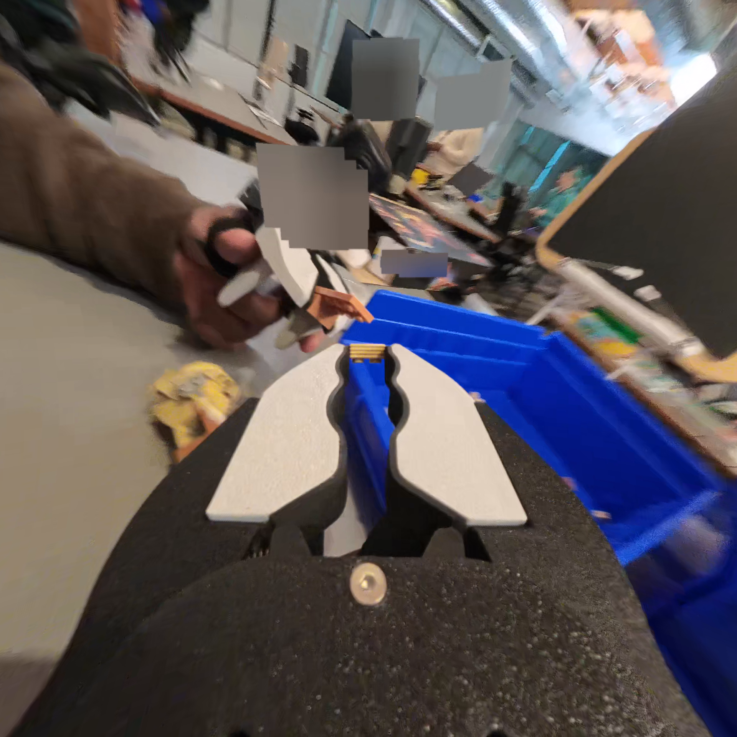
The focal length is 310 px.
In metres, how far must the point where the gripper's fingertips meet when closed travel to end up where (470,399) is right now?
0.060

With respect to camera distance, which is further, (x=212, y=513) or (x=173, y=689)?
(x=212, y=513)

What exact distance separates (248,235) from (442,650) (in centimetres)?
18.6

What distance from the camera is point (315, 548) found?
186mm

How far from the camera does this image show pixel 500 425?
3.44 inches

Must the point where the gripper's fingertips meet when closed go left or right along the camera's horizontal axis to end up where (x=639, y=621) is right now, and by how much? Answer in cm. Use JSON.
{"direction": "right", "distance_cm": 4.4}

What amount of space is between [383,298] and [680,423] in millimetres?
1553

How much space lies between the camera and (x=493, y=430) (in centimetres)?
8.6

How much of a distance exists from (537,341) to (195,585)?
42.2 centimetres

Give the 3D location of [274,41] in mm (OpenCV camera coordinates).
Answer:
(-625, -2169, 2052)

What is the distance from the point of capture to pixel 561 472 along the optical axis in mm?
360

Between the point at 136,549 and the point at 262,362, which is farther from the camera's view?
the point at 262,362

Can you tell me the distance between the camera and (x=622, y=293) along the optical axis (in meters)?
0.446

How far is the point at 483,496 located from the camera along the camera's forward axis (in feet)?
0.224

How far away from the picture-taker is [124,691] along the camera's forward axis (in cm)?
3.9

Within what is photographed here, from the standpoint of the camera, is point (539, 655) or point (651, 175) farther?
point (651, 175)

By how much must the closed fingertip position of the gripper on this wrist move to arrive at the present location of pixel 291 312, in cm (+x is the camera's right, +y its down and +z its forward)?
(-5.4, -3.1, 7.6)

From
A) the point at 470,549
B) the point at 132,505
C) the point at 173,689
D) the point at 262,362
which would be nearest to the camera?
the point at 173,689

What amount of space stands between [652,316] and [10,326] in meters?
0.655

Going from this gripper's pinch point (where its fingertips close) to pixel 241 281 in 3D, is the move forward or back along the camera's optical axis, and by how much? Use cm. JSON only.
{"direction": "forward", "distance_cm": 3.0}

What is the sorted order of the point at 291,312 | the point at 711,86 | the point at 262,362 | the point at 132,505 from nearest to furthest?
the point at 132,505 → the point at 291,312 → the point at 262,362 → the point at 711,86

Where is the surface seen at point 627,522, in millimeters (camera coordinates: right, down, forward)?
(211, 125, 252)

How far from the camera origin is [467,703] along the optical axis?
3.9 centimetres

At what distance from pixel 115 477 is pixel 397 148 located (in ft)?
7.134

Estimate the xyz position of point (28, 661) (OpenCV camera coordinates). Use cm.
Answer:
(-12.8, 11.0, 11.6)

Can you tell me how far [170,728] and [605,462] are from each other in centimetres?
41.3

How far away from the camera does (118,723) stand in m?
0.037
